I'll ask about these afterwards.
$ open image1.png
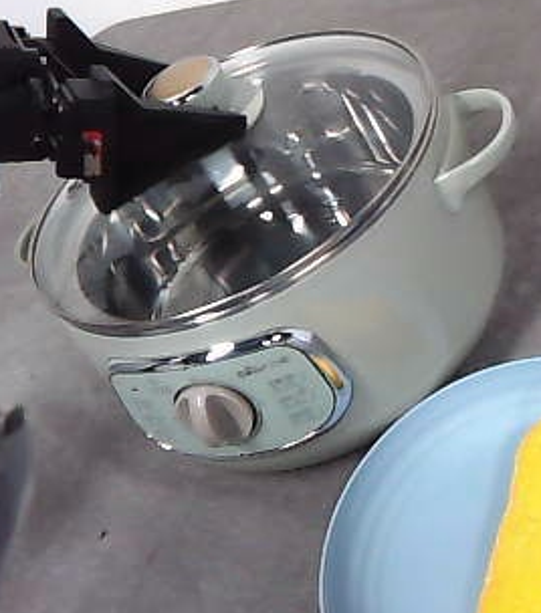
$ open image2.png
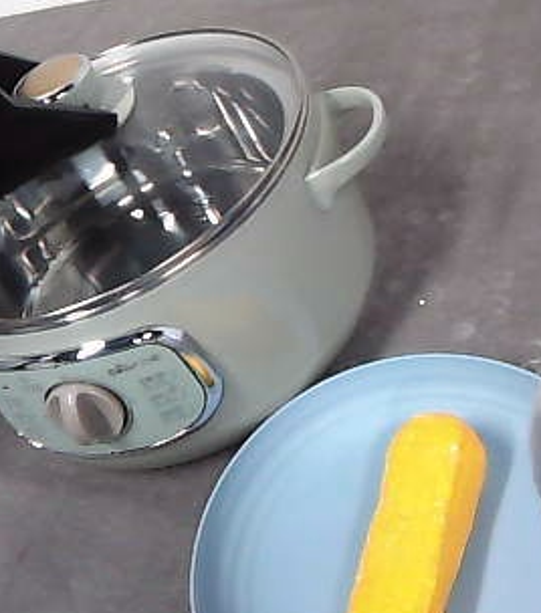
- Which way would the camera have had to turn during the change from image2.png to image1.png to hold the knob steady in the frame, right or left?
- Right
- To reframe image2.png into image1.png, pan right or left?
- Left
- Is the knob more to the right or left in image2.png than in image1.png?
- Left
